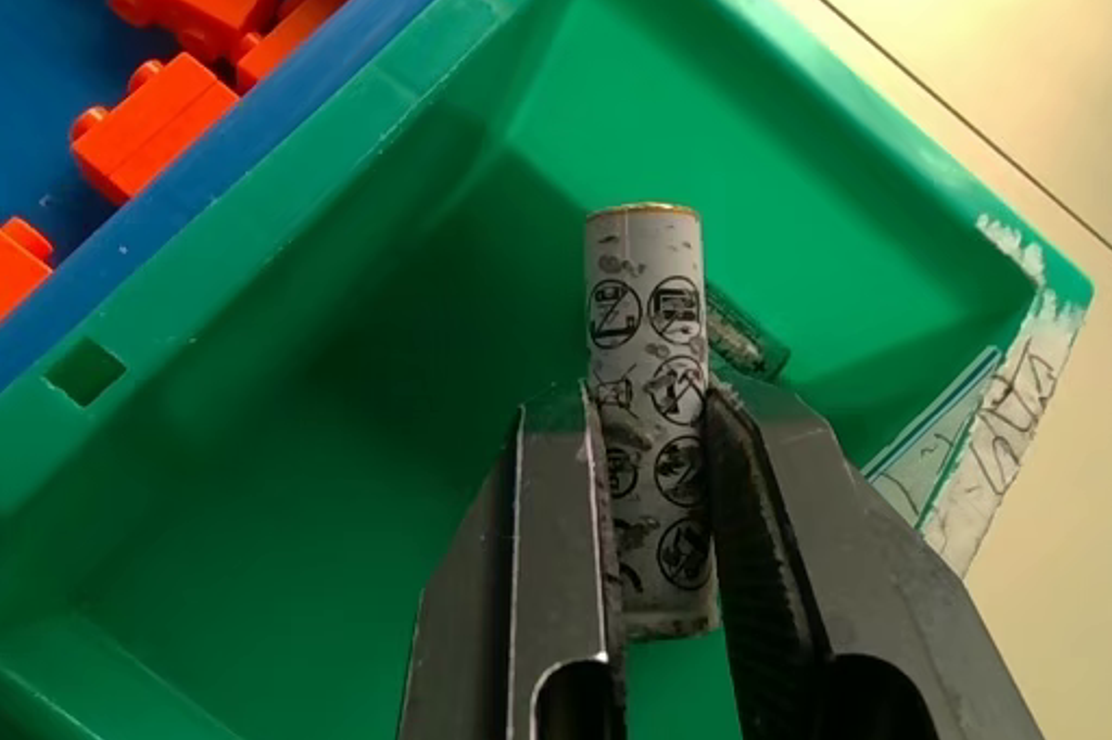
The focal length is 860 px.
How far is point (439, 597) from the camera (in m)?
0.067
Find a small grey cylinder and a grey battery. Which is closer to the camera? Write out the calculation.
Small grey cylinder: pixel (743, 335), depth ≈ 19.4 cm
Grey battery: pixel (643, 346), depth ≈ 9.8 cm
Comparison: 9.8 < 19.4
Closer to the camera: grey battery
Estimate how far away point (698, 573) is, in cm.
9.3
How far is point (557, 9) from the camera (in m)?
0.153
